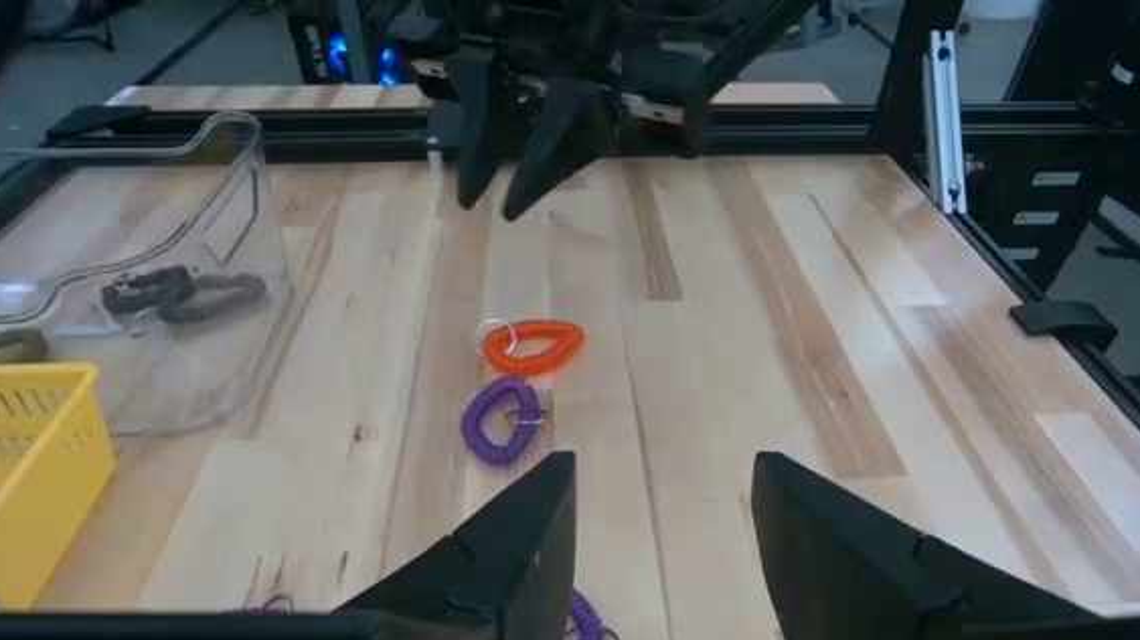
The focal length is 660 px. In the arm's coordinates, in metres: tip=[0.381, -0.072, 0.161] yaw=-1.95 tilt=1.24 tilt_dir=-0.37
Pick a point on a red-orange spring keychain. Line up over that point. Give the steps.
Red-orange spring keychain: at (531, 347)
Where the gripper would land: below the image
Gap right in the image ≈ -0.063 m
Gap up in the image ≈ 0.246 m
Image right, in the arm's axes = (cos(yaw), sin(yaw)) = (cos(-1.95), sin(-1.95)) = (-0.370, -0.929)
Image up, in the arm's axes = (-sin(yaw), cos(yaw)) = (0.929, -0.370)
Move = gap right * image right + gap up * image up = -0.063 * (-0.370, -0.929) + 0.246 * (0.929, -0.370) = (0.252, -0.032) m
Goal = tip + move = (0.381, -0.072) + (0.252, -0.032) = (0.633, -0.104) m
Length of the move = sqrt(0.252^2 + (-0.032)^2) = 0.254 m
Lined up before the move (within 0.02 m)? 0.254 >= 0.02, so no
